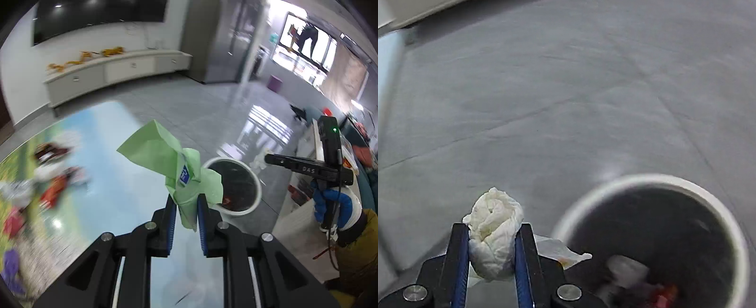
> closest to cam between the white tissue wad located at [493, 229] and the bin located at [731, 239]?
the white tissue wad
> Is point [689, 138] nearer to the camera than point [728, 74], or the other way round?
point [689, 138]
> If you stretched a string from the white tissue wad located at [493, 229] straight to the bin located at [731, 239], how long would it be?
33.2 centimeters
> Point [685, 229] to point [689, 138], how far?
38.8 centimeters
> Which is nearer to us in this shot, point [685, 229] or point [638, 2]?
point [685, 229]
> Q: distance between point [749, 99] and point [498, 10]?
123.2 centimeters
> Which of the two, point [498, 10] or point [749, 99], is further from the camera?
point [498, 10]
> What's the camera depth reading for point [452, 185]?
78.5 centimeters
